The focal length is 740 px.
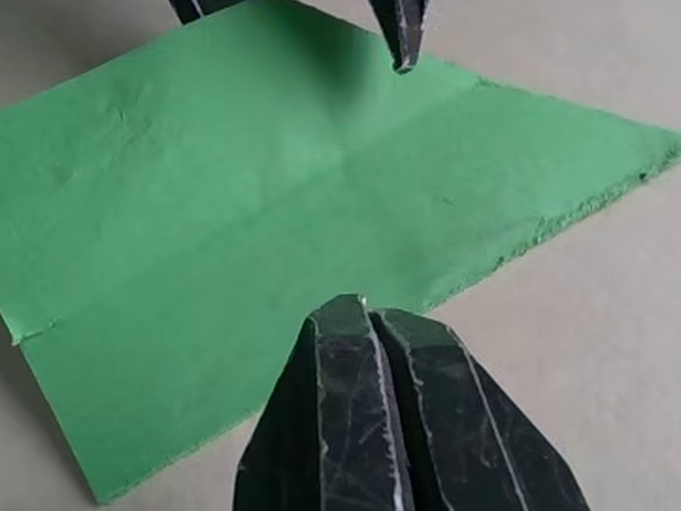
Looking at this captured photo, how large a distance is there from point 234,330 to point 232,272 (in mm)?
12

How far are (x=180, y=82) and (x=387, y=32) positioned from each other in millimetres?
44

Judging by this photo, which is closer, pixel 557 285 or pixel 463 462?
pixel 463 462

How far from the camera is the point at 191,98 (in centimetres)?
14.4

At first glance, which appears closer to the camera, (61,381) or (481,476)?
(481,476)

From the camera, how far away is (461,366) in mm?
78

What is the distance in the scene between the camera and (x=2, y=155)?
13.2cm

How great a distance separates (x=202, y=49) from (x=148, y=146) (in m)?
0.023

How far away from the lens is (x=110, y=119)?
0.458 feet

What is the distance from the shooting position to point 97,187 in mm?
137

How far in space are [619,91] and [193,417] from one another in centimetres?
12.3

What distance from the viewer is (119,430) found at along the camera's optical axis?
0.417 ft

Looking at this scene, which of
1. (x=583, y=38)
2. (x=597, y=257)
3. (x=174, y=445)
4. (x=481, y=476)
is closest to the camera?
(x=481, y=476)

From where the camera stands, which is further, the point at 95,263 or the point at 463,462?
the point at 95,263

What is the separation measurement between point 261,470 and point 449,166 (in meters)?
0.103

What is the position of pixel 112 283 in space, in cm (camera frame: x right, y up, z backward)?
(-4.2, -0.5, -13.4)

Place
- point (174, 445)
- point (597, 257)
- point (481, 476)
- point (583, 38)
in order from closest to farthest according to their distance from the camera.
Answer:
point (481, 476) → point (174, 445) → point (597, 257) → point (583, 38)

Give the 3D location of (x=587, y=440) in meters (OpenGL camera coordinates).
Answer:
(0.042, -0.031, -0.127)

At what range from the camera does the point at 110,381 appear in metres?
0.130

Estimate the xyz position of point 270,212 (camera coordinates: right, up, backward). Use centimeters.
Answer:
(-1.4, 0.9, -14.9)

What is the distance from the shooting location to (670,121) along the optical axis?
6.69 inches

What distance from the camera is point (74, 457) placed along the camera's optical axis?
12.7 centimetres
